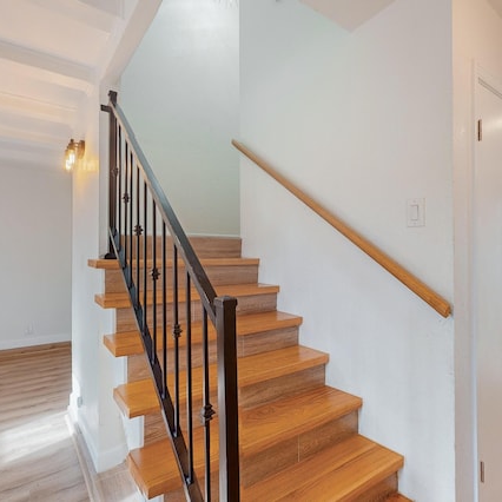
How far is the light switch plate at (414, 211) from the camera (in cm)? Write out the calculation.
Edges: (415, 198), (416, 227)
Physical size ≈ 12.9 cm
Size in the image = √((416 - 415)² + (227 - 198)²) = 29 px
Focal length ≈ 340 px
Depth = focal length × physical size / size in the image = 340 × 12.9 / 29 = 151.2 cm
